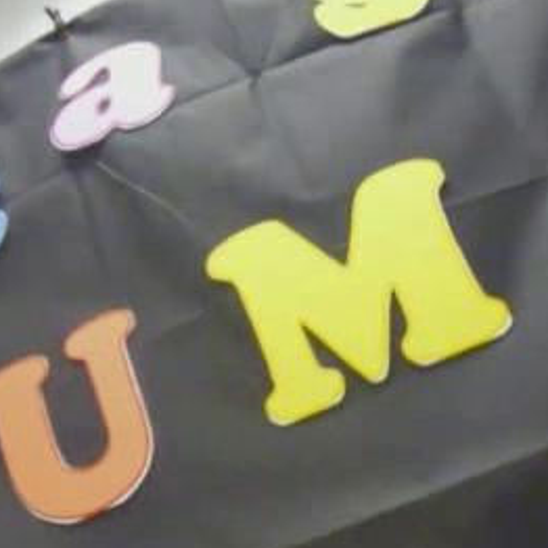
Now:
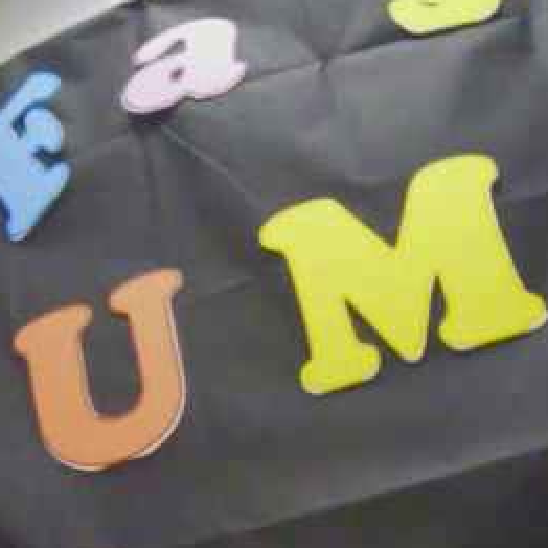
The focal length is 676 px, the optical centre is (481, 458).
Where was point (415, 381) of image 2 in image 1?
[383, 402]
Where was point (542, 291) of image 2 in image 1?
[504, 295]
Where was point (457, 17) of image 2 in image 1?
[385, 16]
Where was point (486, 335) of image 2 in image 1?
[451, 347]
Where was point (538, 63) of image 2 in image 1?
[475, 56]
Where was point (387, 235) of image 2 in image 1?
[337, 252]
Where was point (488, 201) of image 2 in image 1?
[438, 207]
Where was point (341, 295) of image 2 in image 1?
[298, 320]
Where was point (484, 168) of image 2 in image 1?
[430, 172]
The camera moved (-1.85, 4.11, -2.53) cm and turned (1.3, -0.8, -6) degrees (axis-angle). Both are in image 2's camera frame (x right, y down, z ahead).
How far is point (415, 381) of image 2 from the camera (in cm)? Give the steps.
Same point in image 1: (383, 402)
Lens distortion: too large to triangulate
Estimated depth ≈ 89.8 cm
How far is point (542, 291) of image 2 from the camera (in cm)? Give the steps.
Same point in image 1: (504, 295)
Lens distortion: too large to triangulate
Estimated depth ≈ 88.6 cm
